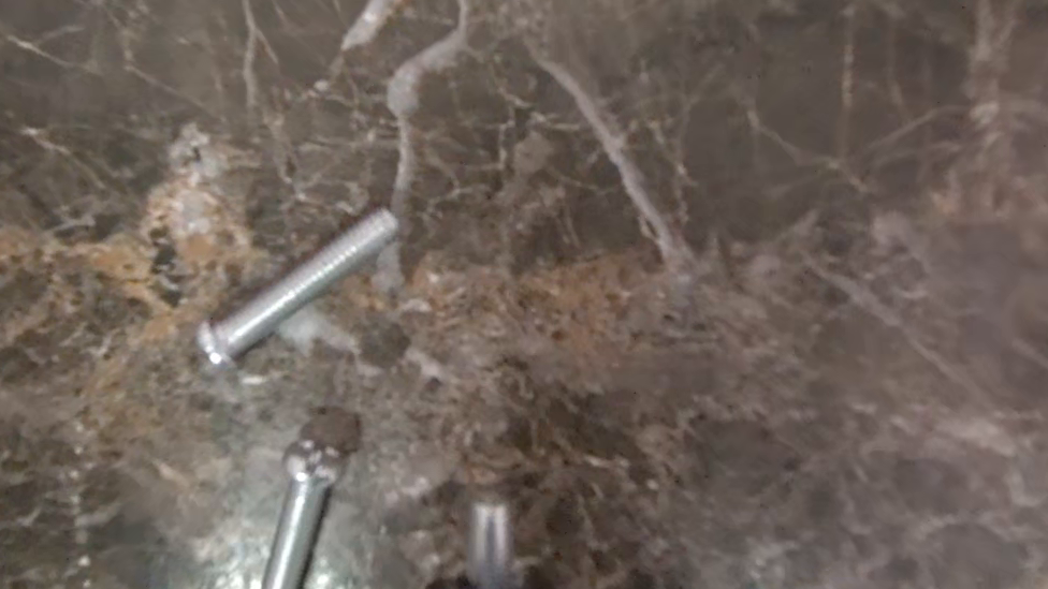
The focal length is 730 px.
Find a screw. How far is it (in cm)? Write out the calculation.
Position in the image: (223, 339)
Opposite edges: (204, 352), (398, 222)
Size in pixels = √((398 − 204)² + (352 − 222)²) = 234 px
Actual size ≈ 3.4 cm
Depth = focal length × actual size ÷ size in pixels = 730 × 3.4 ÷ 234 = 10.6 cm
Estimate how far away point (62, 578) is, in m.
0.117
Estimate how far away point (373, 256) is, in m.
0.108
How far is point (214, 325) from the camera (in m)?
0.107
